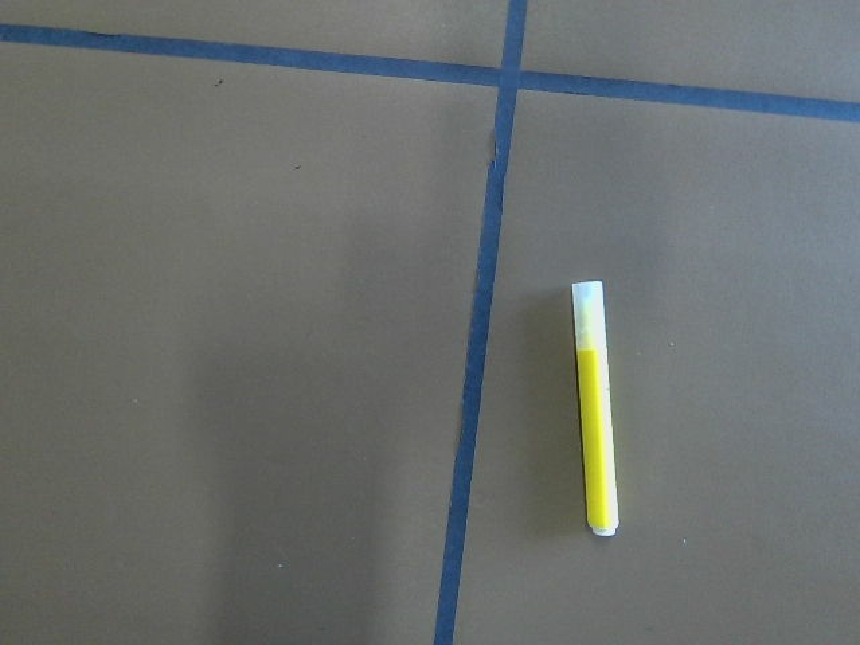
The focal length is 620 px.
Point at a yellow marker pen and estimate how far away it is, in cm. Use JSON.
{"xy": [589, 319], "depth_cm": 32.7}
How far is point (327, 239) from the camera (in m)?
0.343
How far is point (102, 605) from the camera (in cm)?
34.7
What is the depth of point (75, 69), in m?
0.352
